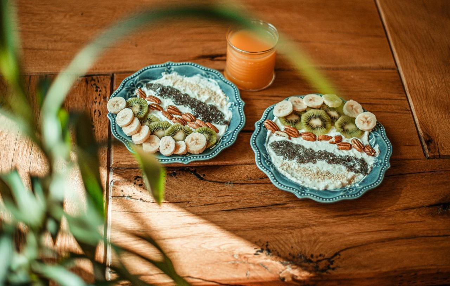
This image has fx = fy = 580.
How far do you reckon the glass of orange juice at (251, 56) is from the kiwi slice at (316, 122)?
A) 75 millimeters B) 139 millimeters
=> B
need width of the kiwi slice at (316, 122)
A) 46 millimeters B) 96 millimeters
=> A
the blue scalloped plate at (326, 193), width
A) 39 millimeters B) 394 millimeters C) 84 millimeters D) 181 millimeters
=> D
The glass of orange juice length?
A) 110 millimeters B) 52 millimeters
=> A
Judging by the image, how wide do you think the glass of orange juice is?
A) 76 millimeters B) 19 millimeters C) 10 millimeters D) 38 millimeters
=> A
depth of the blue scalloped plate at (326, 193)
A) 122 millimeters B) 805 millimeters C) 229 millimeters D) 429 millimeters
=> B
